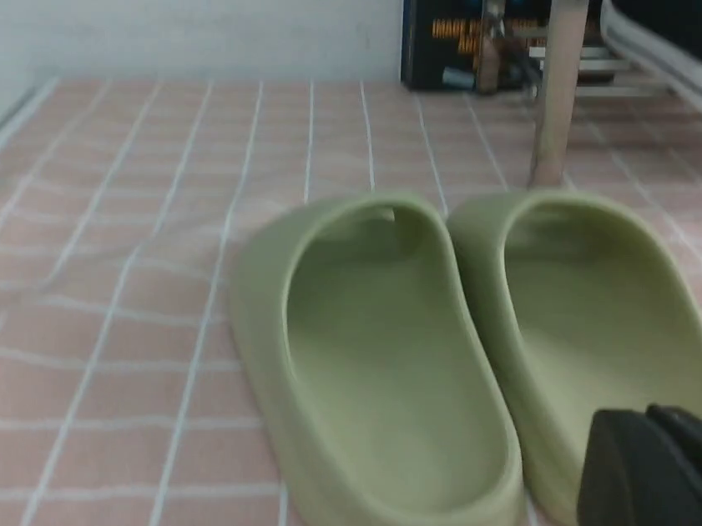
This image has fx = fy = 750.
Check the photo: how much farther is the dark box located at 462,30 than the rack leg located at 558,81? -> 20.6 centimetres.
Distance from camera to the surface at 413,523: does it exceed 45 centimetres? (Y/N) -> N.
How far from the camera would you say the surface at 393,320 is? -> 37.0 centimetres.
